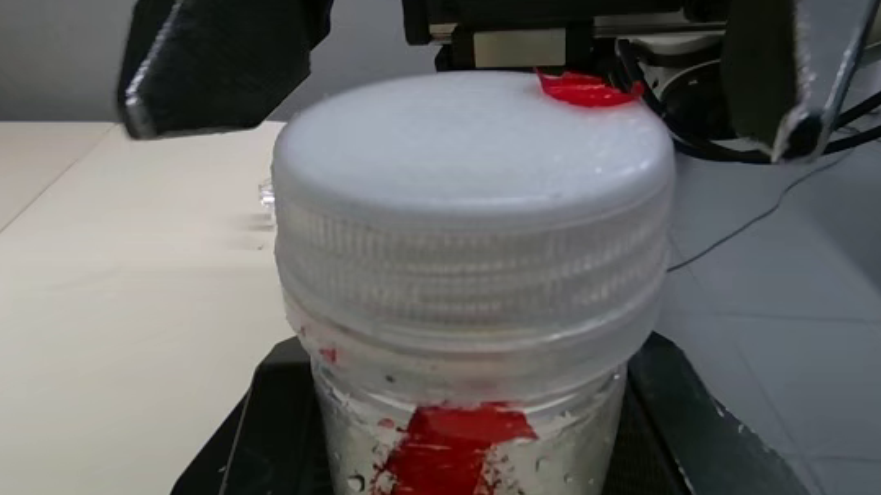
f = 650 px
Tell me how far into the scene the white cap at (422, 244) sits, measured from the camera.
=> Around 2.0 inches
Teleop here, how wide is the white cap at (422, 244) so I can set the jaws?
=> Around 1.4 inches
